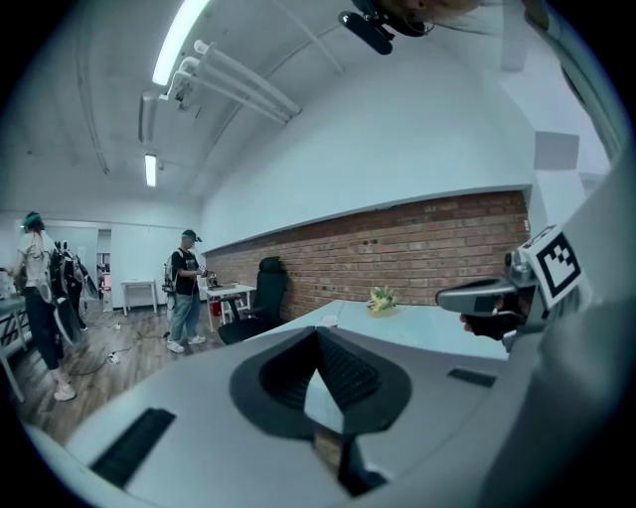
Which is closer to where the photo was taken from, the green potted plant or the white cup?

The white cup is in front.

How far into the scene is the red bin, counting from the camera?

It's roughly 109.0 in from the lens.

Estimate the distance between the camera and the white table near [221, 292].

It's about 63.5 in away.

